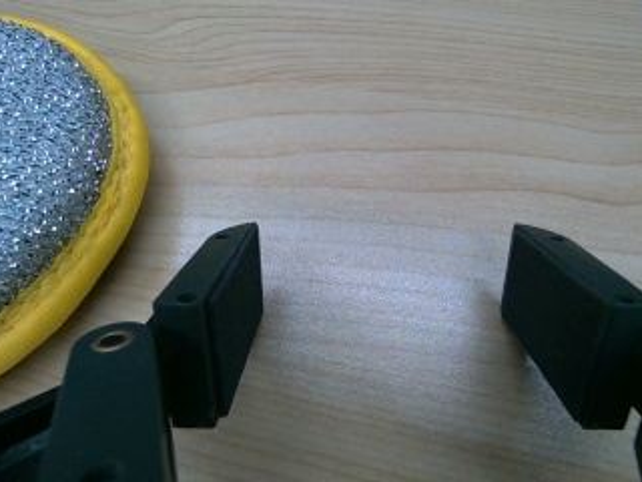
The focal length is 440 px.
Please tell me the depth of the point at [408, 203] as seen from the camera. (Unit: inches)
5 inches
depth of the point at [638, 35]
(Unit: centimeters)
15 centimeters
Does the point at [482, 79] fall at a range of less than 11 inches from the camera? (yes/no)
Yes
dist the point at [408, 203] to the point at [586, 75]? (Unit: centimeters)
8 centimeters
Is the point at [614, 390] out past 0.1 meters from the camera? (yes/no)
No
